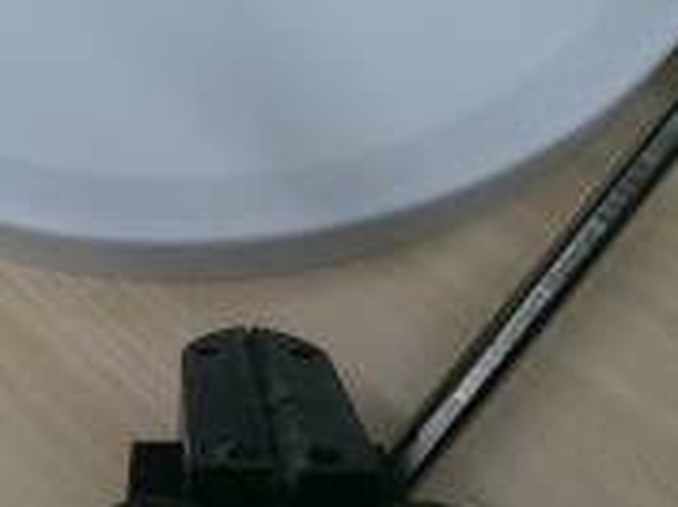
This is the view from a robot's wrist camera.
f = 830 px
The z-distance from the camera to the thin shiny metal shaft @ 577,266 is 13.5 centimetres.
Out of the surface at 210,232 and the surface at 236,1, closest to the camera is the surface at 210,232.
The scene depth at the surface at 452,9 is 15.1 centimetres.
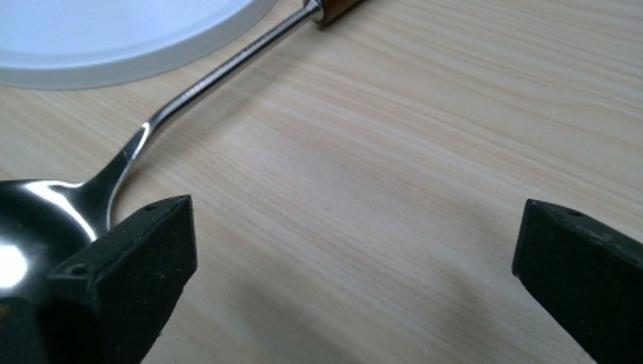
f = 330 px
The z-distance from the camera to the shaft @ 220,75 is 14.8 centimetres.
Out of the surface at 493,288 and the surface at 35,129, closest to the camera is the surface at 493,288.
The scene depth at the surface at 364,176 is 13.2 centimetres.
